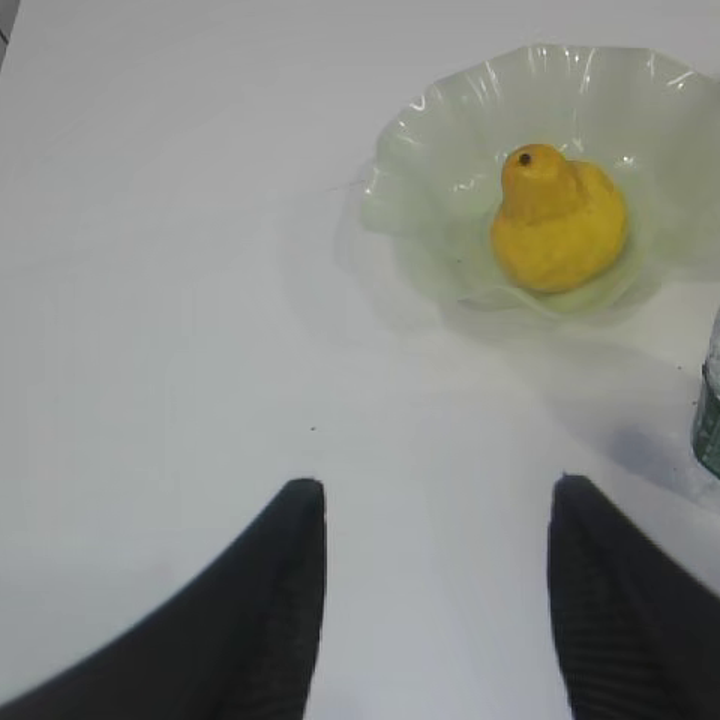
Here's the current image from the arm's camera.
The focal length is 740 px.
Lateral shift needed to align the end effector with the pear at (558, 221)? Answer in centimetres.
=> It's 6.6 cm right.
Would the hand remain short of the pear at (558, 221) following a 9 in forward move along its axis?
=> yes
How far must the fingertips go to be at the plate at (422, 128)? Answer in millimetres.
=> The plate at (422, 128) is 380 mm away.
